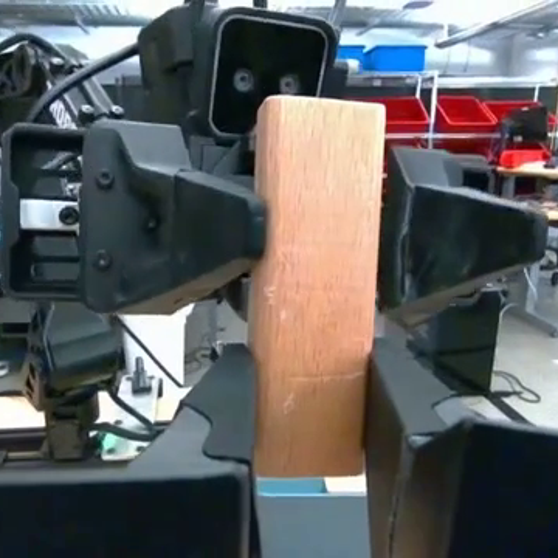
The estimated width of the tan wooden block is 24 mm.
The actual length of the tan wooden block is close to 73 mm.
